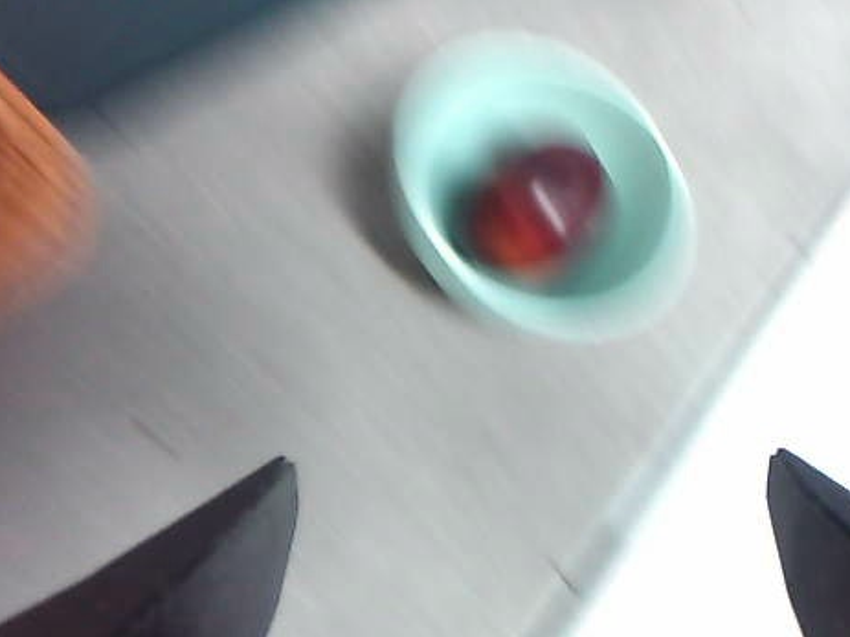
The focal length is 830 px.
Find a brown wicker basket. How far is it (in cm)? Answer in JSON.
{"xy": [13, 215], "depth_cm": 24.7}
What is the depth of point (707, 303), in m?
0.405
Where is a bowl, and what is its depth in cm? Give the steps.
Position in the image: (491, 96)
Endpoints: (395, 186), (685, 186)
Size in the image = 685 - 395 = 290 px
Physical size ≈ 12.3 cm
Depth = focal length · physical size / size in the image = 830 · 12.3 / 290 = 35.2 cm
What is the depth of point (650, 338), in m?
0.385
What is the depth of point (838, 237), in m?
0.458
